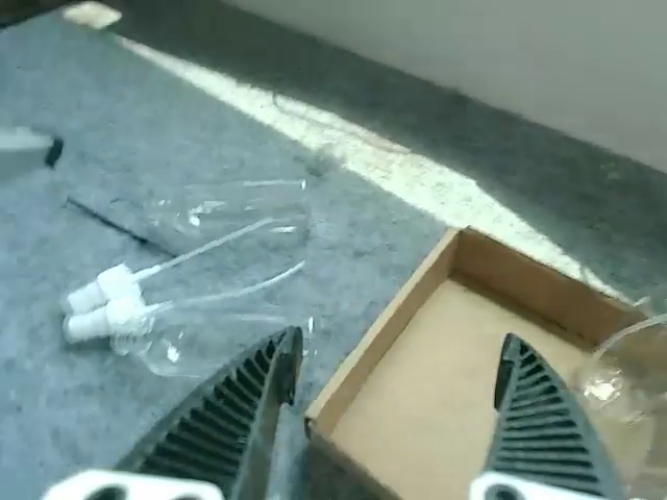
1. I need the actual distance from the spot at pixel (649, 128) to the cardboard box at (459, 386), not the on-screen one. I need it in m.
0.272 metres.
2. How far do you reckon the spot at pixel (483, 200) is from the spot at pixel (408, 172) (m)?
0.063 metres.
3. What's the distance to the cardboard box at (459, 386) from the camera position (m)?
0.261 metres.
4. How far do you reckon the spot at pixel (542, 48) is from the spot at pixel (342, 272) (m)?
0.252 metres.
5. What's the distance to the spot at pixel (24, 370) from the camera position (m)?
0.264 metres.
